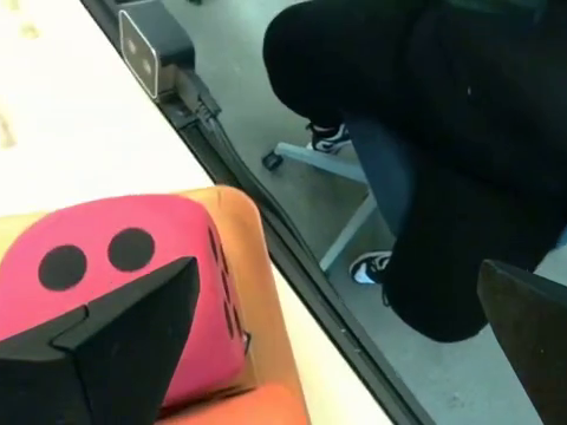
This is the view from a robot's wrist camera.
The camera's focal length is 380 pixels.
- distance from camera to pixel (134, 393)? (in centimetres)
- 7.7 cm or so.
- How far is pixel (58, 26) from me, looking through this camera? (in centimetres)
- Roughly 28.2 cm from the viewpoint.
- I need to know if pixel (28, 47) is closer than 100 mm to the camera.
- No
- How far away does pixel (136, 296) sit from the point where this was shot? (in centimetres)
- I'd estimate 8.1 cm.
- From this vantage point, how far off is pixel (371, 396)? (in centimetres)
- Looks like 23.6 cm.
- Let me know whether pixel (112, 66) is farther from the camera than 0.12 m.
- Yes
